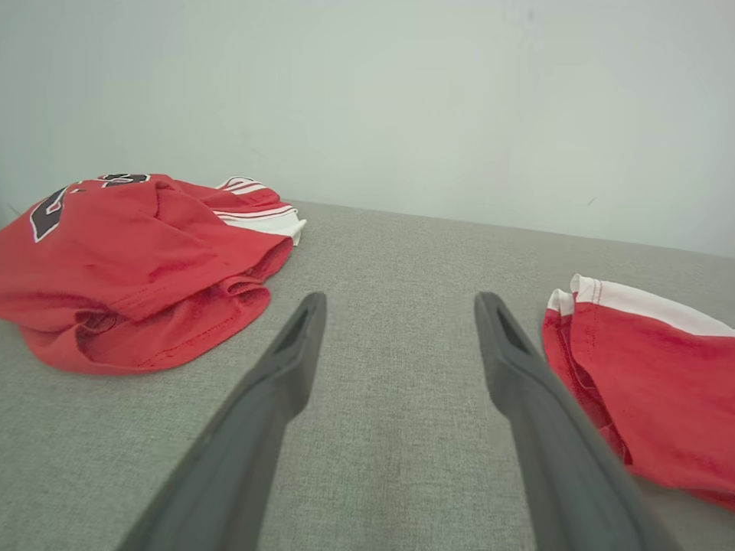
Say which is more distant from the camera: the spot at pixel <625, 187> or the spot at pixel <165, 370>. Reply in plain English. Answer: The spot at pixel <625, 187>.
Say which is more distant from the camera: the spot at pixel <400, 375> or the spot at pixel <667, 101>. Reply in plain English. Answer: The spot at pixel <667, 101>.
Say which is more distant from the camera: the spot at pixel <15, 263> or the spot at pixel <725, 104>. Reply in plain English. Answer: The spot at pixel <725, 104>.
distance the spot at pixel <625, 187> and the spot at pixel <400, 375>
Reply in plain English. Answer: Close to 21.6 inches.
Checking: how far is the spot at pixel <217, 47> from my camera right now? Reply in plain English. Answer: I'd say 20.4 inches.
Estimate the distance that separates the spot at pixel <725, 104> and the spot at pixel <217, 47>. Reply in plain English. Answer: Straight line: 28.7 inches.
